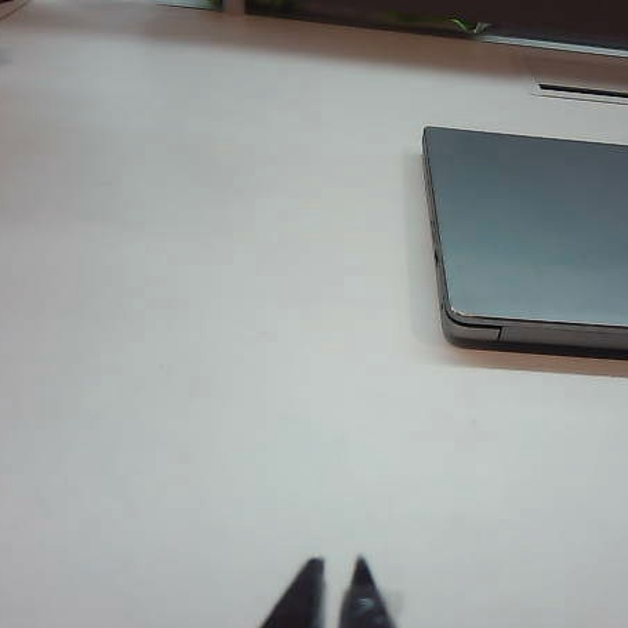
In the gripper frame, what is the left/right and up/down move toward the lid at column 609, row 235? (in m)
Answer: Right: 0.132 m, then down: 0.052 m
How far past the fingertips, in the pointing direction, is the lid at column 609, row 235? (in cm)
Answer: 29.4 cm
